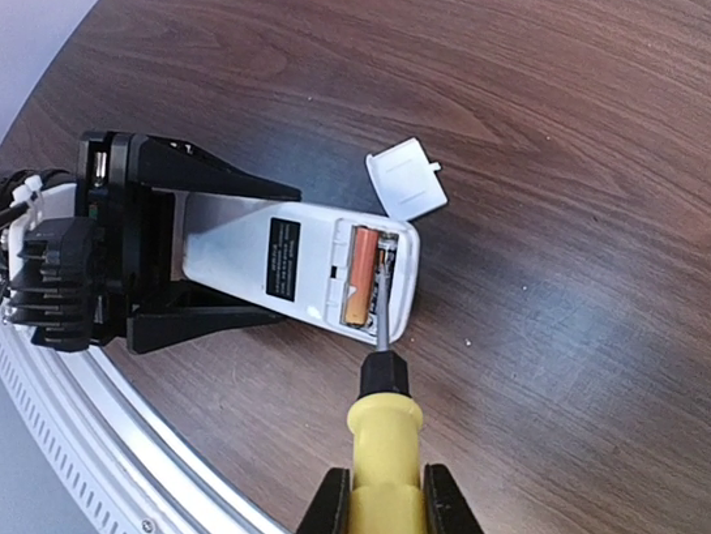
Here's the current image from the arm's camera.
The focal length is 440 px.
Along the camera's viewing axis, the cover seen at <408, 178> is 26.1 cm out.
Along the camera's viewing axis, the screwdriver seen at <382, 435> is 9.4 cm out.
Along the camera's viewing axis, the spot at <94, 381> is 30.9 cm out.
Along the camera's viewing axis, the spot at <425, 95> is 27.6 cm out.
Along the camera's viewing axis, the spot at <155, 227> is 21.7 cm out.
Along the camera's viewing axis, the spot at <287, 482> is 24.2 cm out.
